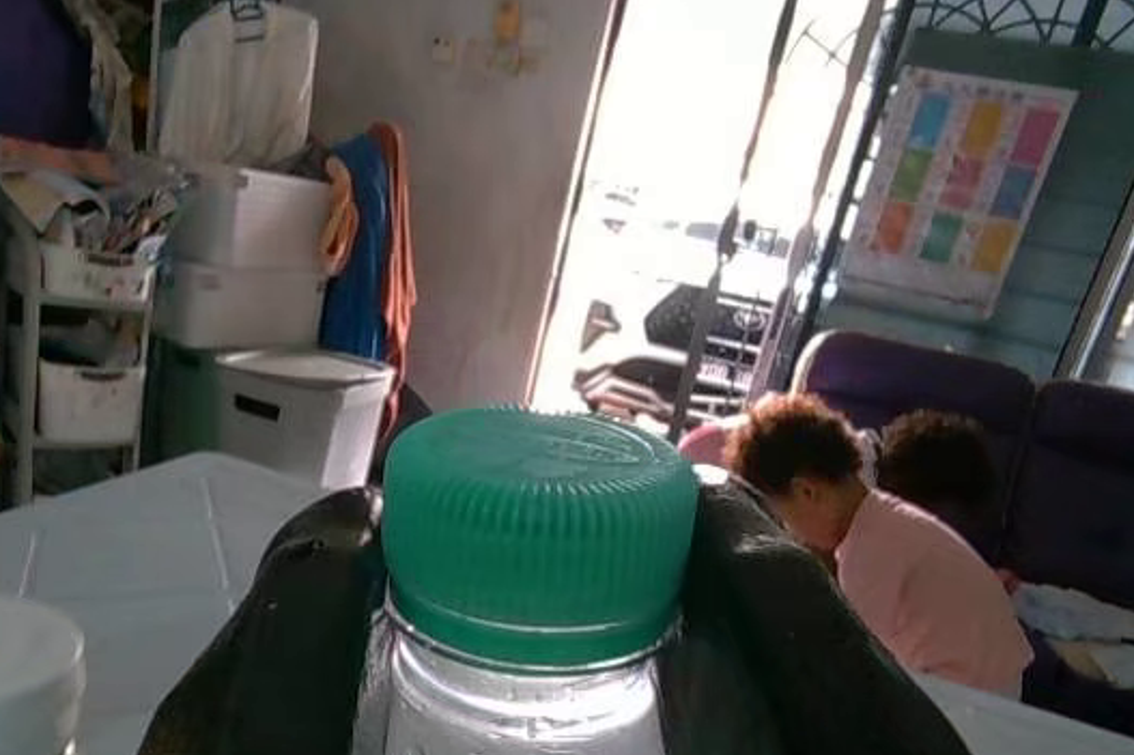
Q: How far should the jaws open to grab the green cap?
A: Roughly 2.8 cm.
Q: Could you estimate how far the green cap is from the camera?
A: 7.4 cm from the camera.
